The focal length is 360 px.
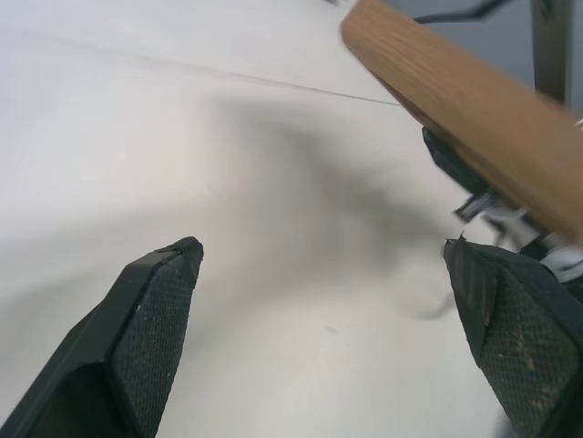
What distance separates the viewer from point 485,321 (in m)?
0.080

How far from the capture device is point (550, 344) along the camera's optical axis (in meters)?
0.061

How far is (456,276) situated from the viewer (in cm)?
9.5

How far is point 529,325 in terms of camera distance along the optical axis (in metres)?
0.067

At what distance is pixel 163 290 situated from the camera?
7.7 centimetres

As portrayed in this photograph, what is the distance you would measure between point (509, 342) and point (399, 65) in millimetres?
138

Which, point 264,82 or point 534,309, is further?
point 264,82

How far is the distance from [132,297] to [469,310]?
0.076m

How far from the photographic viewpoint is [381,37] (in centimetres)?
17.0

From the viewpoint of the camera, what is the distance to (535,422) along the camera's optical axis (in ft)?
0.215

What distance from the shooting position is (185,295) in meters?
0.092

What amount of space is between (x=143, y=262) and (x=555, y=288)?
84 millimetres

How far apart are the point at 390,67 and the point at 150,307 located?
0.156 meters

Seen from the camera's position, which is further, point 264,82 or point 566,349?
point 264,82

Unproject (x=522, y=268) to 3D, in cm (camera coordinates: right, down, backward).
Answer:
(4.8, 1.0, -7.3)

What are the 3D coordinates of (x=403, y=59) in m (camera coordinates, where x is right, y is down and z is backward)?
(0.052, -0.076, -0.168)

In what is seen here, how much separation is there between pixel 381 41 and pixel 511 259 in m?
0.132

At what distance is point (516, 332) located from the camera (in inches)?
2.75

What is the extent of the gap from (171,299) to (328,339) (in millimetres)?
173

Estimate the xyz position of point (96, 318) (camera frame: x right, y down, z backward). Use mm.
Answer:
(-35, 17, -63)

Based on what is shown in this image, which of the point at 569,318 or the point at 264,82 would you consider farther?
the point at 264,82
